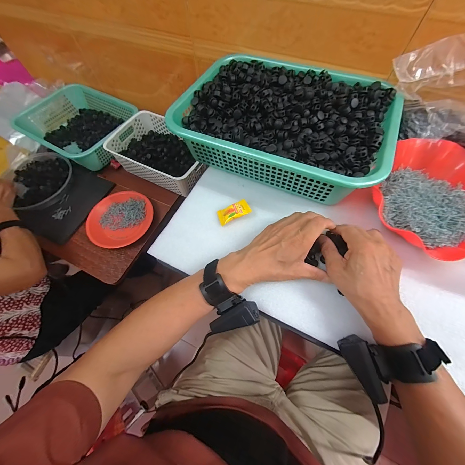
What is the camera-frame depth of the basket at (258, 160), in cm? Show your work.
Opposite edges: (165, 111), (394, 155)
Real span across the view ≈ 47.2 cm
Span in the image = √((394 − 165)² + (155 − 111)²) = 233 px
Focal length ≈ 210 px
Distance = focal length × real span / span in the image = 210 × 47.2 / 233 = 42.5 cm
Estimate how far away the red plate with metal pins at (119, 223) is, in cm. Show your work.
Opposite edges: (86, 220), (152, 220)
Real span across the view ≈ 20.8 cm
Span in the image = 152 − 86 = 66 px
Distance = focal length × real span / span in the image = 210 × 20.8 / 66 = 66.2 cm
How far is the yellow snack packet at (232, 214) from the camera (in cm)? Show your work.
Opposite edges: (218, 219), (248, 205)
Real span across the view ≈ 6.2 cm
Span in the image = √((248 − 218)² + (219 − 205)²) = 33 px
Distance = focal length × real span / span in the image = 210 × 6.2 / 33 = 39.5 cm
